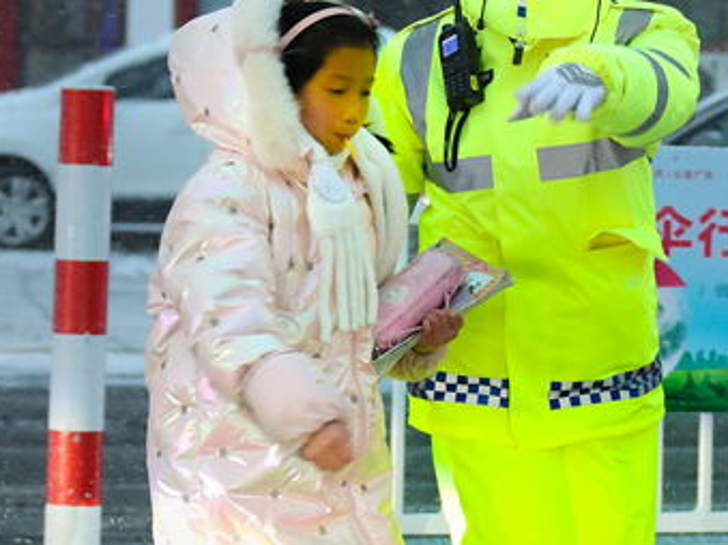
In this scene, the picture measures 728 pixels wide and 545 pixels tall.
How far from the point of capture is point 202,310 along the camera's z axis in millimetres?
7663

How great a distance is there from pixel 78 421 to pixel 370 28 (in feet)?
9.46

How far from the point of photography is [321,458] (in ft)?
25.2

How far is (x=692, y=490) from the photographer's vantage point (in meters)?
17.1

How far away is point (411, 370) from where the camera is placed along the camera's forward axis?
859cm

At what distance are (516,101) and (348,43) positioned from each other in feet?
1.45

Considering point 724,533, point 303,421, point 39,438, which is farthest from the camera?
point 39,438

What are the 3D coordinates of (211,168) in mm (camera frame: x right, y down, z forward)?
(-235, -161, 7927)

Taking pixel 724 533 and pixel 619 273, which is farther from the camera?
pixel 724 533

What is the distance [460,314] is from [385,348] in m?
0.16

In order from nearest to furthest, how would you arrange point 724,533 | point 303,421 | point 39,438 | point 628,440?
point 303,421 < point 628,440 < point 724,533 < point 39,438

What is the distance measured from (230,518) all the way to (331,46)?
75 cm

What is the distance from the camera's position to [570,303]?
8.70 m

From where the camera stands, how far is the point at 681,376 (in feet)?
45.5

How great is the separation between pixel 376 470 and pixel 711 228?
5880mm

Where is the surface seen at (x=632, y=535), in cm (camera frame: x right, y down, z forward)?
(46, 45, 885)

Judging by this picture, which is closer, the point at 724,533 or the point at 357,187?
the point at 357,187

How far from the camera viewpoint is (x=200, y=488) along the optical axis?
7.88 m

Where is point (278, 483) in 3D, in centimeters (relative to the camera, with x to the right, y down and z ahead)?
(-13, 32, 783)

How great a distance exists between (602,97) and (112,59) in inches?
1069

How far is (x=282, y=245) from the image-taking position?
7.85 m

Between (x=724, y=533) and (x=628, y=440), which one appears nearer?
(x=628, y=440)

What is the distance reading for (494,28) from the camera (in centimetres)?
868
